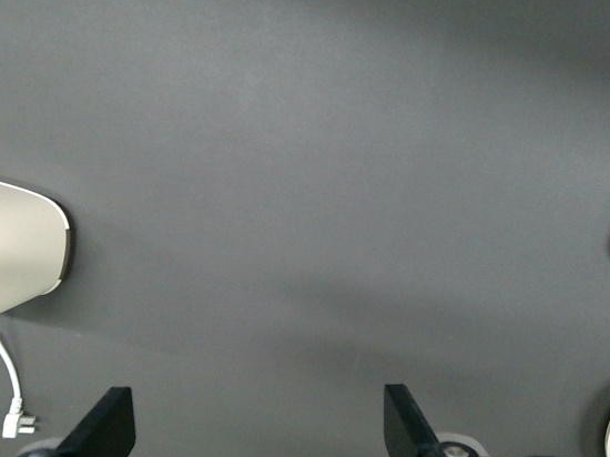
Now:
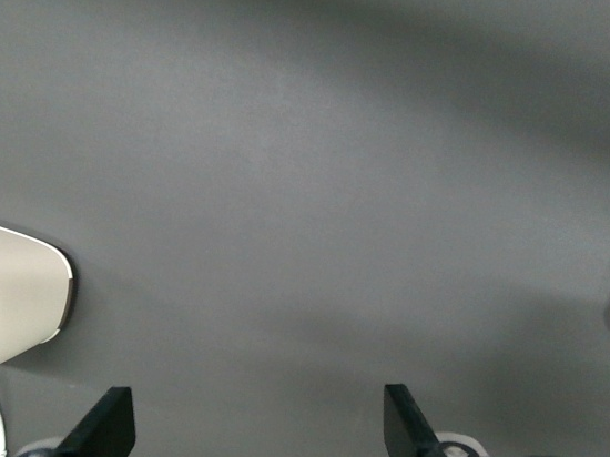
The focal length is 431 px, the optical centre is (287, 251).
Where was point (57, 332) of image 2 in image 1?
[58, 283]
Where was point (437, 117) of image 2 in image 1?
[430, 44]
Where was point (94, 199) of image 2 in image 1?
[85, 148]
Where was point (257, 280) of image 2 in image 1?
[252, 223]
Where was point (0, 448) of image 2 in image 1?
[16, 395]
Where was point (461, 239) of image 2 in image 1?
[458, 172]
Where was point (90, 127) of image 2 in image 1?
[75, 74]
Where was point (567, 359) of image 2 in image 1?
[566, 292]
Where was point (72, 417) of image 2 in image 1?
[80, 365]
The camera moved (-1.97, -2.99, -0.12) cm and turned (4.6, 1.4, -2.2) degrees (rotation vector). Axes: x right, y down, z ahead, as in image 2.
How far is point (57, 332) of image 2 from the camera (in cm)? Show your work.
Match in image 1: (58, 283)
Lens distortion: small
With the camera's turn undone = (58, 283) rotated by (-4.6, -1.4, 2.2) degrees = (41, 309)
Shift in y = 309 - 332 = -23 px
Pixels from centre = 309 - 251 = 58 px
Depth = (focal length * move down - pixels from centre * move ahead) / shift = (431 * (-2.99) - 58 * (-0.12)) / (-23) = (-1288.69 - (-6.96)) / (-23) = -1281.73 / (-23) = 55.7 cm
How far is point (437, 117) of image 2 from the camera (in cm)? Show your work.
Match in image 1: (430, 44)
Lens distortion: small
With the camera's turn undone = (430, 44) rotated by (-4.6, -1.4, 2.2) degrees = (421, 92)
Shift in y = 92 - 117 = -25 px
Pixels from centre = 92 - 251 = -159 px
Depth = (focal length * move down - pixels from centre * move ahead) / shift = (431 * (-2.99) - (-159) * (-0.12)) / (-25) = (-1288.69 - 19.08) / (-25) = -1307.77 / (-25) = 52.3 cm
